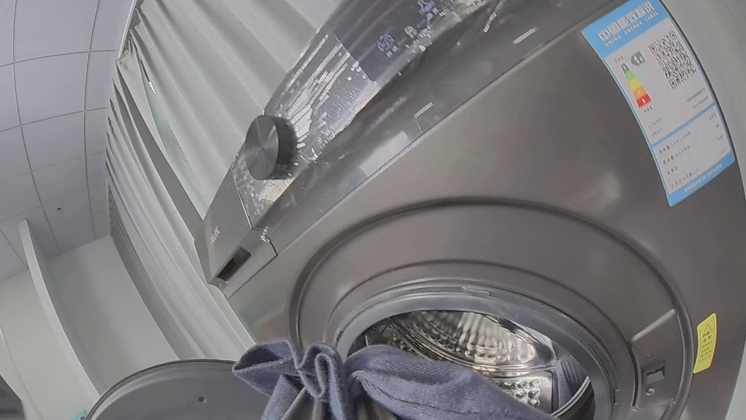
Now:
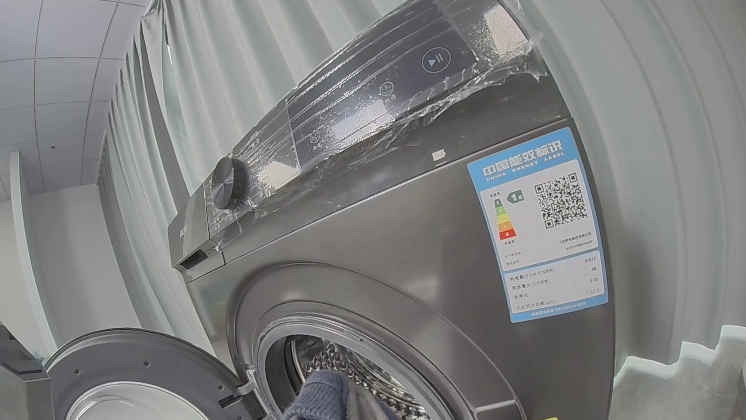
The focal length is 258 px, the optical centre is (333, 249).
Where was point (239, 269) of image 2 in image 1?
[298, 254]
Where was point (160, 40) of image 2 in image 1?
[140, 78]
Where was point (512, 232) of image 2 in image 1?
[647, 98]
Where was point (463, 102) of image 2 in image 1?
out of view
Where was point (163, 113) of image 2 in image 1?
[160, 146]
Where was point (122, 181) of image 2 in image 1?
[134, 225]
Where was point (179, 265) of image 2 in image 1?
[215, 279]
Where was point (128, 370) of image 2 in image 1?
[181, 412]
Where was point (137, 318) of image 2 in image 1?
[177, 357]
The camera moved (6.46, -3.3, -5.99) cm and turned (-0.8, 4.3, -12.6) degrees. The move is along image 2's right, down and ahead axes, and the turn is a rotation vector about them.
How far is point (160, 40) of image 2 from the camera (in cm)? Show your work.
In image 1: (140, 78)
Lens distortion: too large to triangulate
Estimated depth ≈ 122.2 cm
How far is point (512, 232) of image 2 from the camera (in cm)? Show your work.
In image 1: (647, 98)
Lens distortion: too large to triangulate
Estimated depth ≈ 13.8 cm
